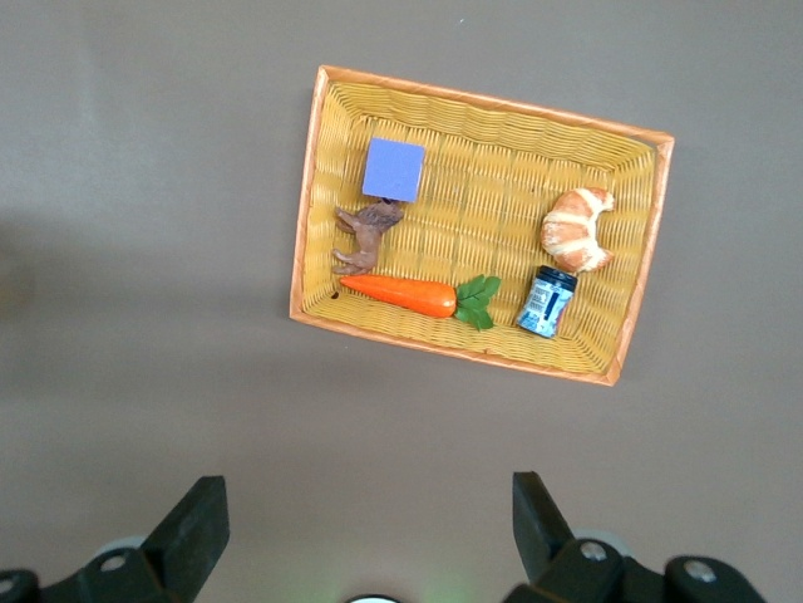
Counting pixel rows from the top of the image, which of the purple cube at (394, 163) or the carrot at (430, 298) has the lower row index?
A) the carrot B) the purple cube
B) the purple cube
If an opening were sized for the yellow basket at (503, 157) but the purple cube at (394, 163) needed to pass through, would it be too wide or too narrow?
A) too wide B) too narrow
A) too wide
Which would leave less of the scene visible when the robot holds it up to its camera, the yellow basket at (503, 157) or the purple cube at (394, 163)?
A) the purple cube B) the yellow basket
B) the yellow basket
